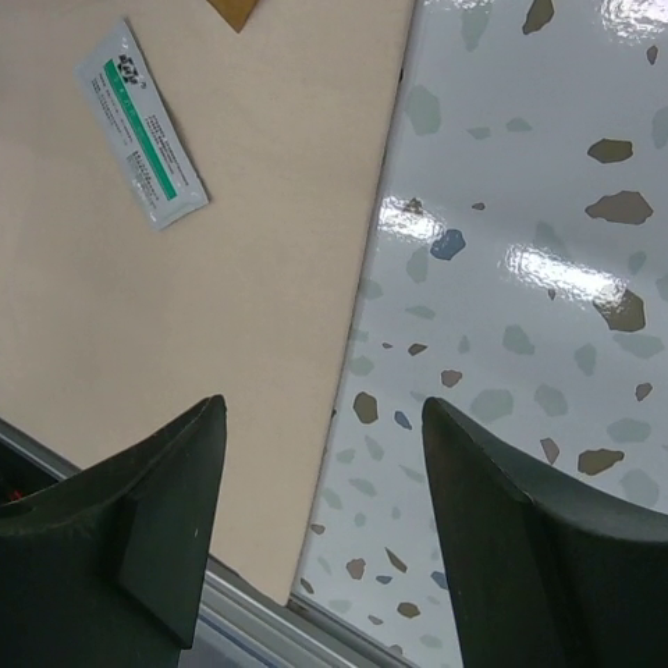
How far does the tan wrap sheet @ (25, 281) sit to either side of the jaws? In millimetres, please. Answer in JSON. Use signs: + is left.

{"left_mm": 213}

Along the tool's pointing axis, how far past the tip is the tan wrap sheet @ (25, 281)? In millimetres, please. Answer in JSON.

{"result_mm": 197}

